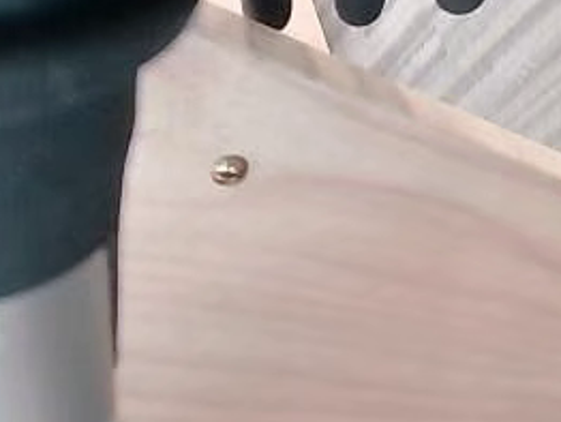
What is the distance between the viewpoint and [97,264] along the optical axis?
8.3 centimetres

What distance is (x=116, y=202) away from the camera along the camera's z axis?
8.1 cm

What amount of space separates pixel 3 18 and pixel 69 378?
47 millimetres

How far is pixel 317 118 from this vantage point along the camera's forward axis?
16.0cm

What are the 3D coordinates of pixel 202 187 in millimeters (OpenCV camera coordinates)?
(-19, -6, 164)

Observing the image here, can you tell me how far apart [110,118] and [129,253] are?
0.11 metres

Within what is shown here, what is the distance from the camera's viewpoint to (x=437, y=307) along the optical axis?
228 mm

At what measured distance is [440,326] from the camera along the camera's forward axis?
0.774 feet

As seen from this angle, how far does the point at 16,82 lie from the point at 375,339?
19.1cm

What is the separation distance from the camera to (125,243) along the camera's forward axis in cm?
17.1

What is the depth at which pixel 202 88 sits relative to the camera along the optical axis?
0.476 feet

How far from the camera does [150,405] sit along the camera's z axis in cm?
22.5

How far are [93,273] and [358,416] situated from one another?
20.3 centimetres

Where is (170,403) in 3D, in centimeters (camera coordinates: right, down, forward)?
(-3.7, 6.5, 22.7)

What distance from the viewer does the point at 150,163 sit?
0.507 feet

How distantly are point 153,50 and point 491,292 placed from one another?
186 mm

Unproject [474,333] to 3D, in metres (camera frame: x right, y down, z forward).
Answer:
(0.067, 0.043, 0.244)
